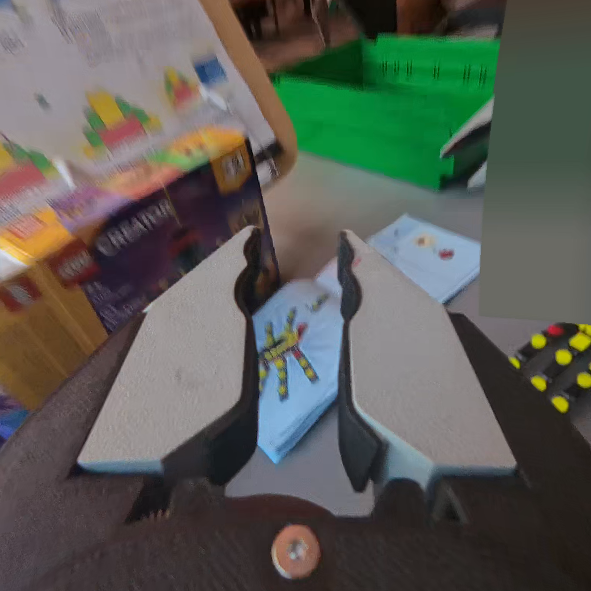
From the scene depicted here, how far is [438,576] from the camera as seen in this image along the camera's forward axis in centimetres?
5.0

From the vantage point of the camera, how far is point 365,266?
0.110 m

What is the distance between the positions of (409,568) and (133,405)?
0.051m

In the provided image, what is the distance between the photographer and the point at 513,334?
0.946ft

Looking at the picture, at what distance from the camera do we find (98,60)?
301 millimetres

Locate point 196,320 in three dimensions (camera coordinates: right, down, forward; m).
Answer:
(-0.022, 0.005, 0.093)

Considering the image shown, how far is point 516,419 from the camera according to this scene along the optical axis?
71 millimetres

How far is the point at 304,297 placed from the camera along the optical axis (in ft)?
1.083

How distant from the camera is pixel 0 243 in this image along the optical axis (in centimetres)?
21.0

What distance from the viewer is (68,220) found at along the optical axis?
0.215 m

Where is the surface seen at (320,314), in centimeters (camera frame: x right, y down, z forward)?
(2.0, 1.3, 31.2)

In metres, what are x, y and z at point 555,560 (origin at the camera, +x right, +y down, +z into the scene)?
(0.034, 0.034, 0.054)

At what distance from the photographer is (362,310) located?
0.312 ft
